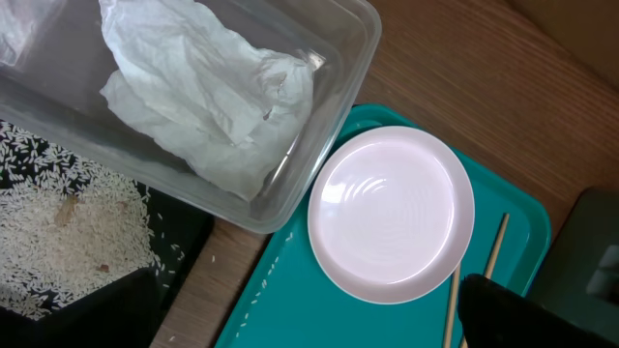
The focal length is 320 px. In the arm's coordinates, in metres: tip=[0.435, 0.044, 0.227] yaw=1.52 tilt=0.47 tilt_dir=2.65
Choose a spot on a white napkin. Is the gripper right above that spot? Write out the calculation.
White napkin: at (211, 93)
Spot straight below the gripper: (269, 215)
Gap right in the picture ≈ -0.044 m
Gap up in the picture ≈ 0.094 m
Picture right, in the arm's axes = (cos(yaw), sin(yaw)) = (cos(1.52), sin(1.52)) = (0.051, 0.999)
Picture up, in the arm's axes = (-sin(yaw), cos(yaw)) = (-0.999, 0.051)
Move = gap right × picture right + gap up × picture up = -0.044 × (0.051, 0.999) + 0.094 × (-0.999, 0.051) = (-0.096, -0.039) m
New position = tip + move = (0.435, 0.044) + (-0.096, -0.039) = (0.339, 0.005) m
Distance to move = √((-0.096)² + (-0.039)²) = 0.104 m
Lined up (within 0.02 m)? 0.104 ≥ 0.02, so no
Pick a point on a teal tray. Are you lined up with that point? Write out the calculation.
Teal tray: at (295, 312)
Spot straight below the gripper: (269, 215)
Gap right in the picture ≈ 0.036 m
Gap up in the picture ≈ -0.120 m
Picture right, in the arm's axes = (cos(yaw), sin(yaw)) = (cos(1.52), sin(1.52)) = (0.051, 0.999)
Picture up, in the arm's axes = (-sin(yaw), cos(yaw)) = (-0.999, 0.051)
Move = gap right × picture right + gap up × picture up = 0.036 × (0.051, 0.999) + (-0.120) × (-0.999, 0.051) = (0.122, 0.030) m
New position = tip + move = (0.435, 0.044) + (0.122, 0.030) = (0.557, 0.074) m
Distance to move = √(0.122² + 0.030²) = 0.126 m
Lined up (within 0.02 m)? 0.126 ≥ 0.02, so no
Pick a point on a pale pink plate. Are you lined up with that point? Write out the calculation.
Pale pink plate: at (392, 216)
Spot straight below the gripper: (269, 215)
Gap right in the picture ≈ 0.142 m
Gap up in the picture ≈ -0.018 m
Picture right, in the arm's axes = (cos(yaw), sin(yaw)) = (cos(1.52), sin(1.52)) = (0.051, 0.999)
Picture up, in the arm's axes = (-sin(yaw), cos(yaw)) = (-0.999, 0.051)
Move = gap right × picture right + gap up × picture up = 0.142 × (0.051, 0.999) + (-0.018) × (-0.999, 0.051) = (0.025, 0.141) m
New position = tip + move = (0.435, 0.044) + (0.025, 0.141) = (0.460, 0.185) m
Distance to move = √(0.025² + 0.141²) = 0.143 m
Lined up (within 0.02 m)? 0.143 ≥ 0.02, so no
